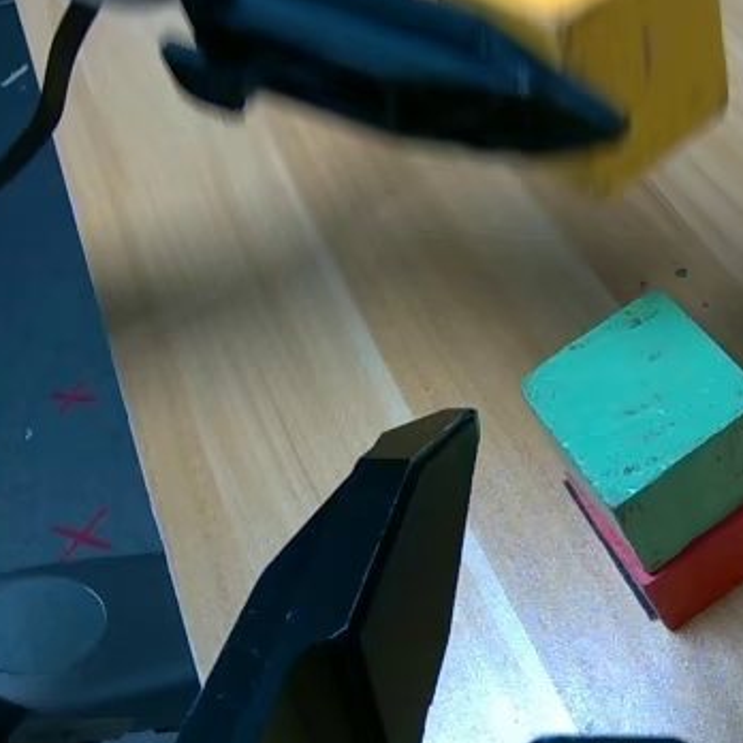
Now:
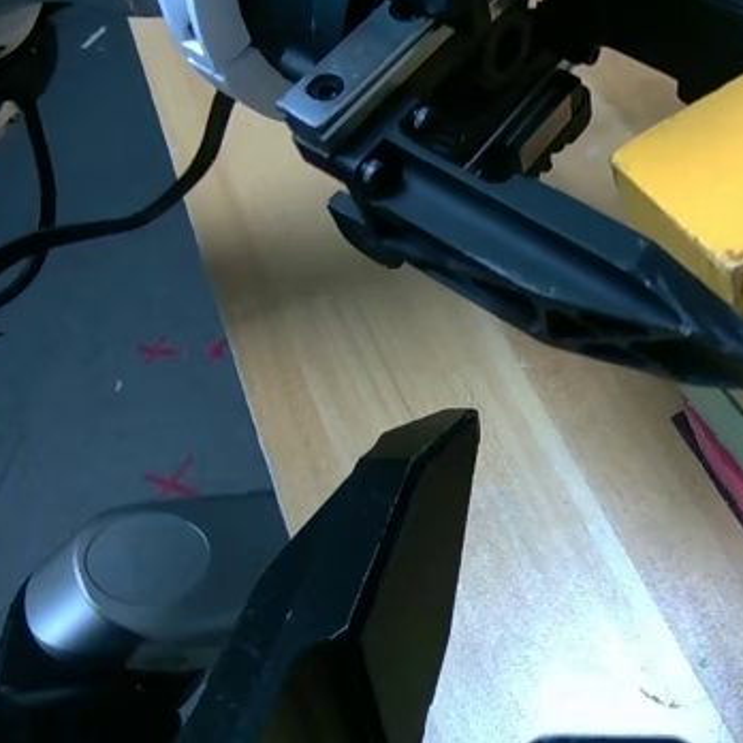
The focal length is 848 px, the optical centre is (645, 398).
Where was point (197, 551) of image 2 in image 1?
[93, 616]
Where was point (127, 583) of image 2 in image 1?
[11, 653]
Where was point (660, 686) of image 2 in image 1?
out of view
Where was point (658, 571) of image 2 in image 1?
[548, 635]
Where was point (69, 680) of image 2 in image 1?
out of view
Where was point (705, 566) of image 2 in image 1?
[594, 630]
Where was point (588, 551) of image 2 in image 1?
[479, 616]
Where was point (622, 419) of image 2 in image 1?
[517, 483]
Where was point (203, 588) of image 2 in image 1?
[98, 654]
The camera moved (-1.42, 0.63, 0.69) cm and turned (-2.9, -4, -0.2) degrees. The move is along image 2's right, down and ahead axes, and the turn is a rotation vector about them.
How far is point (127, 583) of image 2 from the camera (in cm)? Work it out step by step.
In image 1: (11, 653)
Lens distortion: too large to triangulate
Depth by eye ≈ 41.1 cm
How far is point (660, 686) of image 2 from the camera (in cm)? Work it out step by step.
In image 1: out of view, so can't triangulate
Depth by eye ≈ 21.9 cm
